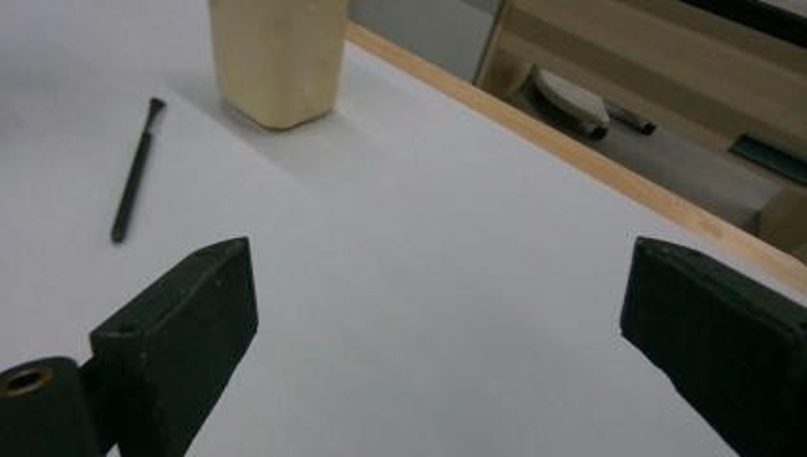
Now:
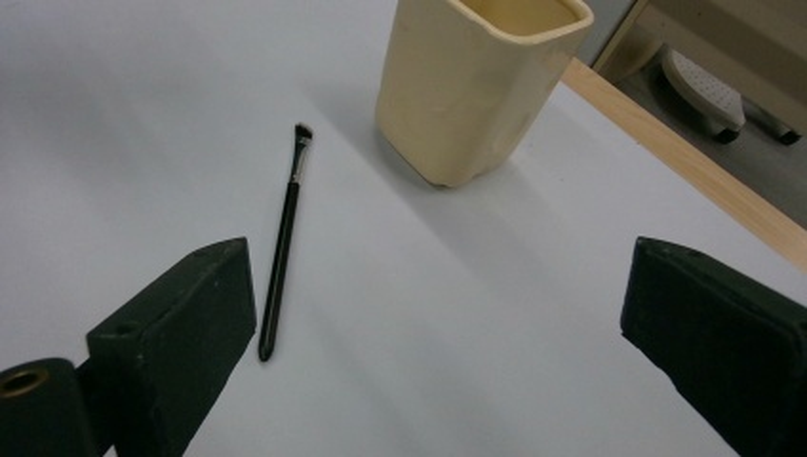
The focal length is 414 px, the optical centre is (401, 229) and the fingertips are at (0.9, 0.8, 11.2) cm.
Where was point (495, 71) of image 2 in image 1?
[274, 15]
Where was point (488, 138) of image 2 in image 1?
[294, 77]
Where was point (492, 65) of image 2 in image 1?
[270, 11]
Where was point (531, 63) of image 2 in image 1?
[301, 11]
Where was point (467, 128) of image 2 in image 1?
[273, 69]
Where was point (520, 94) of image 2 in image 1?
[305, 38]
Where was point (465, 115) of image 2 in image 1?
[267, 57]
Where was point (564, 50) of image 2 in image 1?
[327, 9]
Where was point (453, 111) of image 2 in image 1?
[260, 57]
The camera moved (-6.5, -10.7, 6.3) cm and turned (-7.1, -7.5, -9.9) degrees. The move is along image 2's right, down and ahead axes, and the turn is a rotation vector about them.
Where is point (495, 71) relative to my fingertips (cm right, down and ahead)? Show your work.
Same point in image 1: (274, 15)
Lens distortion: small
With the camera's turn undone = (274, 15) rotated by (7.1, 7.5, 9.9) degrees = (368, -63)
Parallax in y = -63 - 71 = -134 px
Pixels from centre = -63 - 229 = -292 px
Depth = (focal length * move down - pixels from centre * move ahead) / parallax = (414 * (-10.7) - (-292) * 6.3) / (-134) = (-4429.8 - (-1839.6)) / (-134) = -2590.2 / (-134) = 19.3 cm
Right of the camera = (x - centre x) * depth / focal length = (495 - 401) * 19.3 / 414 = 4.4 cm
Down from the camera = (y - centre y) * depth / focal length = (71 - 229) * 19.3 / 414 = -7.4 cm
Offset = (right, down, depth) - fingertips = (4.4, -7.4, 19.3) - (0.9, 0.8, 11.2) = (3.5, -8.2, 8.1) cm
Between the fingers? no
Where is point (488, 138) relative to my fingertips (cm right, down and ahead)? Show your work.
Same point in image 1: (294, 77)
Lens distortion: small
With the camera's turn undone = (294, 77) rotated by (7.1, 7.5, 9.9) degrees = (379, 7)
Parallax in y = 7 - 138 = -131 px
Pixels from centre = 7 - 229 = -222 px
Depth = (focal length * move down - pixels from centre * move ahead) / parallax = (414 * (-10.7) - (-222) * 6.3) / (-131) = (-4429.8 - (-1398.6)) / (-131) = -3031.2 / (-131) = 23.1 cm
Right of the camera = (x - centre x) * depth / focal length = (488 - 401) * 23.1 / 414 = 4.9 cm
Down from the camera = (y - centre y) * depth / focal length = (138 - 229) * 23.1 / 414 = -5.1 cm
Offset = (right, down, depth) - fingertips = (4.9, -5.1, 23.1) - (0.9, 0.8, 11.2) = (4.0, -5.9, 11.9) cm
Between the fingers? no
